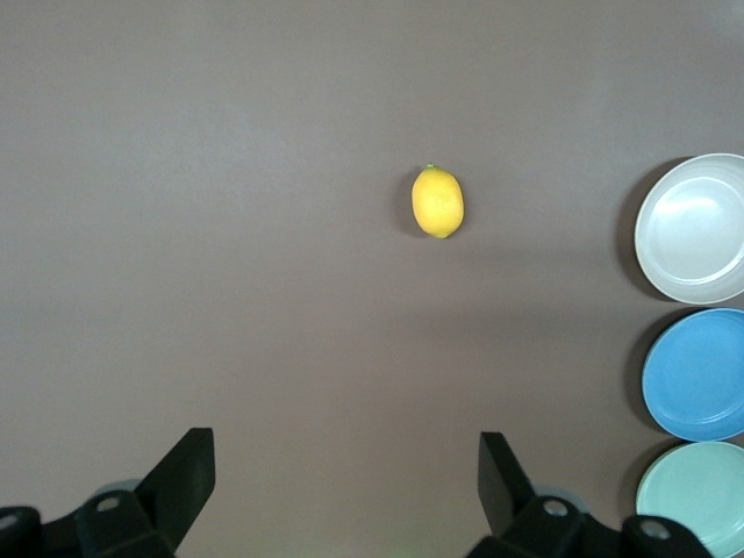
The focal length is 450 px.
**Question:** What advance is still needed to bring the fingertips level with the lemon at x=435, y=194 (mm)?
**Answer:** ~390 mm

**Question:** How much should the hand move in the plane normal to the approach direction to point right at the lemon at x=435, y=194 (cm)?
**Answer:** right 8.1 cm and up 13.6 cm

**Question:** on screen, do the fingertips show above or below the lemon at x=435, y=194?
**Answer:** below

